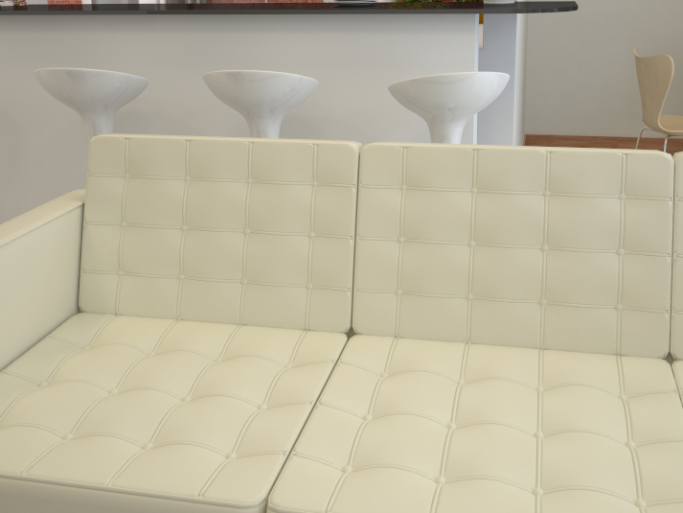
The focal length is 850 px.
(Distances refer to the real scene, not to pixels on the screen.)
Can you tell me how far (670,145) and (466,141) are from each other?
340 centimetres

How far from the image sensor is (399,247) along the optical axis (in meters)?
2.20

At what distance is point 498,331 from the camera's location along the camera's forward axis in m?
2.15

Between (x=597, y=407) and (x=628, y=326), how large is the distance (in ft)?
0.98

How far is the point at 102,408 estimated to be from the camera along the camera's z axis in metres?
1.92

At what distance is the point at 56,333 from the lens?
228cm

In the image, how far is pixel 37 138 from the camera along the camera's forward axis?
13.2 feet

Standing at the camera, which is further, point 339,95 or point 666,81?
point 666,81

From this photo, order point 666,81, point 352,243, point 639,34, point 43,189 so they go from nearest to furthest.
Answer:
point 352,243
point 43,189
point 666,81
point 639,34

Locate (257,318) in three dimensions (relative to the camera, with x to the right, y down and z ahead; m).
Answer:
(-0.22, 0.16, 2.29)

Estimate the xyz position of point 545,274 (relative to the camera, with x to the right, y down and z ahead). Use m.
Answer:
(0.51, 0.04, 2.11)

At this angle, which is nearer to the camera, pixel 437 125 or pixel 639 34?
pixel 437 125

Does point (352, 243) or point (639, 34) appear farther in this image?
point (639, 34)

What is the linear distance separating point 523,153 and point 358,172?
428 millimetres

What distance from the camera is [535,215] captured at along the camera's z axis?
2.11m

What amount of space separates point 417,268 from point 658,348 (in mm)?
611

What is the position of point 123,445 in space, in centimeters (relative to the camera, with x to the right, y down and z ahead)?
(-44, 38, 179)

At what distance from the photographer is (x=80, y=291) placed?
94.7 inches

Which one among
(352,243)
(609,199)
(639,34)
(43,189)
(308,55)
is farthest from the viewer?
(639,34)

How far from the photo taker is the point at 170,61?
12.3 feet

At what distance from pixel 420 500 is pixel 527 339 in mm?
676

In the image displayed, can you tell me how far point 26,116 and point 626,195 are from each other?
2969 mm

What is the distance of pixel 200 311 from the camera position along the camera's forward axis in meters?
2.33
